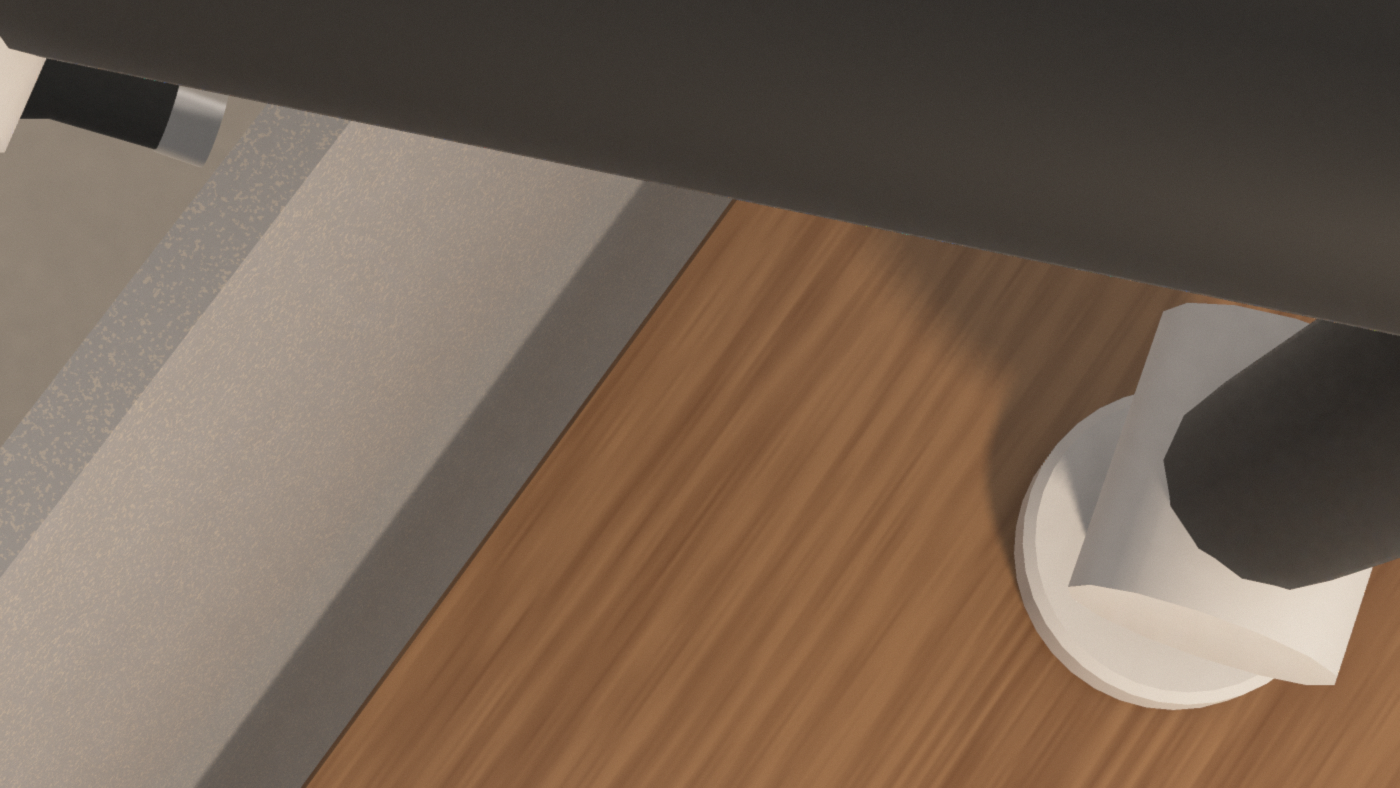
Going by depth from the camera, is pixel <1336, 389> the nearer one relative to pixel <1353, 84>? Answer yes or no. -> no
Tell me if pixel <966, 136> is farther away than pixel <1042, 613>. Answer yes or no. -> no
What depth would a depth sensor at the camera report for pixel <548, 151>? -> 50.4cm
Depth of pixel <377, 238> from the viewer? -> 72.8cm
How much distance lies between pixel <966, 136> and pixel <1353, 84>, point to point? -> 6.8cm
